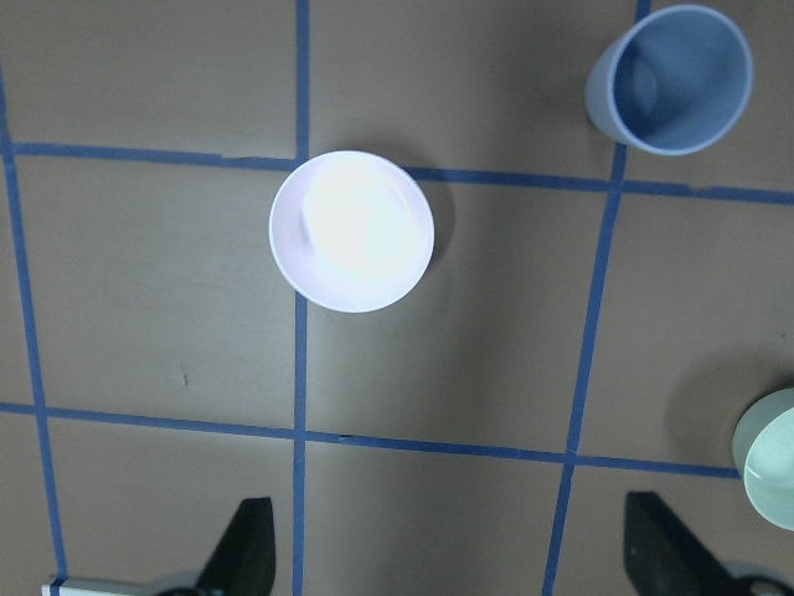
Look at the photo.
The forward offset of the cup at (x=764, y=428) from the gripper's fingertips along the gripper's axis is 284 mm.
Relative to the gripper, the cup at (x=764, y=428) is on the right.
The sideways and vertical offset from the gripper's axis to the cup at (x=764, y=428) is 271 mm to the right and 76 mm down.
